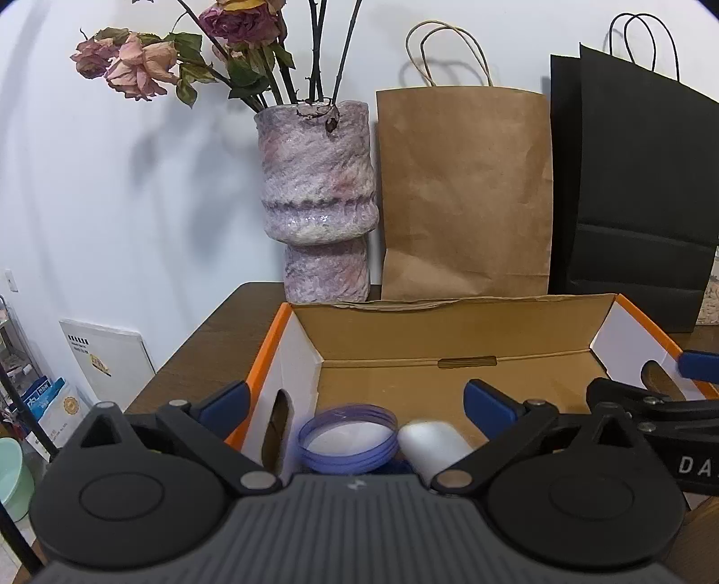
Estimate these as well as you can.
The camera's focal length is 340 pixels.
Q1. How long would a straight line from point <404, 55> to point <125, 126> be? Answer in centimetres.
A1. Approximately 48.4 cm.

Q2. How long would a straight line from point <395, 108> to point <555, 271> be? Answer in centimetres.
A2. Approximately 26.9 cm.

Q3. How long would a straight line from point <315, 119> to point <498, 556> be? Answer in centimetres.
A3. Approximately 33.0 cm.

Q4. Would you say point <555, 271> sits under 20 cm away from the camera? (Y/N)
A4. N

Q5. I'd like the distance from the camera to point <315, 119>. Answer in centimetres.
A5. 28.3 cm from the camera.

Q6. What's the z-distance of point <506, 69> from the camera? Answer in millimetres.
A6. It's 317 mm away.

